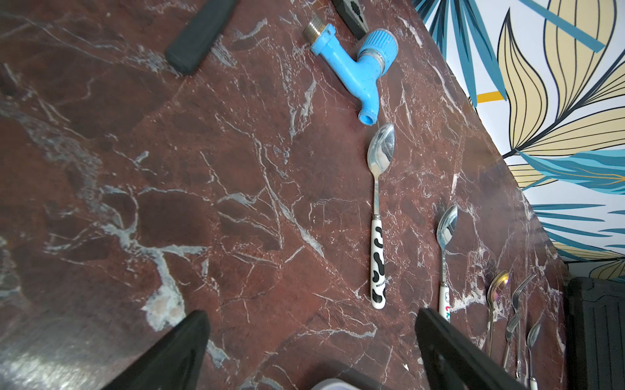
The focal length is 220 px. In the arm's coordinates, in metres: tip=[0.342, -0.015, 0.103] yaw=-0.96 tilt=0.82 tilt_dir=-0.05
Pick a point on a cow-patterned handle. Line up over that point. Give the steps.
Cow-patterned handle: at (378, 216)
Spot straight below the gripper: (249, 279)
Gap right in the picture ≈ 0.133 m
Gap up in the picture ≈ 0.047 m
Picture right, in the arm's axes = (cos(yaw), sin(yaw)) = (cos(-0.96), sin(-0.96)) = (0.574, -0.819)
Picture up, in the arm's axes = (-sin(yaw), cos(yaw)) = (0.819, 0.574)
Move = gap right × picture right + gap up × picture up = 0.133 × (0.574, -0.819) + 0.047 × (0.819, 0.574) = (0.115, -0.082) m
New position = tip + move = (0.342, -0.015) + (0.115, -0.082) = (0.457, -0.097) m
Length of the move = √(0.115² + (-0.082)²) = 0.141 m
Already lined up (within 0.02 m)? 0.141 ≥ 0.02, so no
